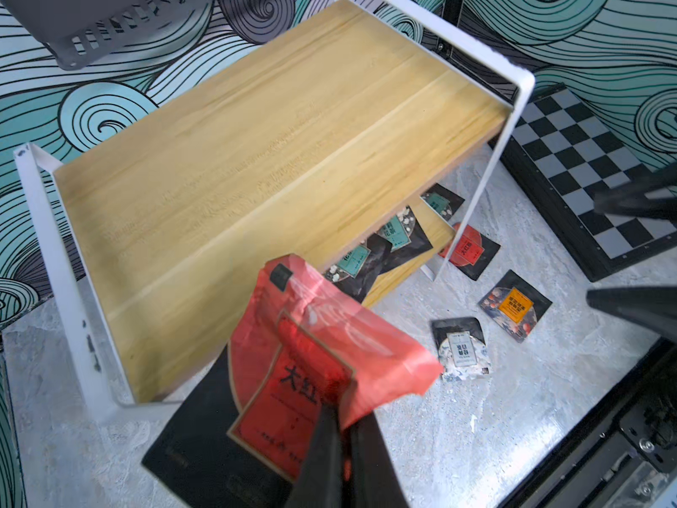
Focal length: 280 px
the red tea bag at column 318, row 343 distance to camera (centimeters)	9
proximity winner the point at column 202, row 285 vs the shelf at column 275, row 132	point at column 202, row 285
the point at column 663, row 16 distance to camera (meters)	0.43
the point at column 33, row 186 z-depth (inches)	7
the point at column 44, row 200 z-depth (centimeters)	18
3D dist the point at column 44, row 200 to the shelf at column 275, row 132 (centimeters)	15
